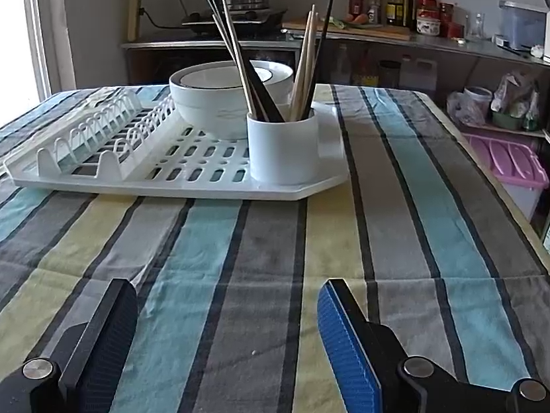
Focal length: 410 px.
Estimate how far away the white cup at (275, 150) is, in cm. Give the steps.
True size ~ 6.4 cm
Edge pixels: (249, 152), (317, 148)
Size in the image = sqrt((317 - 249)**2 + (152 - 148)**2) = 68 px
Distance = focal length * true size / size in the image = 410 * 6.4 / 68 = 38.6 cm
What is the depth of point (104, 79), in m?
1.49
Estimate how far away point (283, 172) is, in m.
0.37
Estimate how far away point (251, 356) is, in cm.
22.2
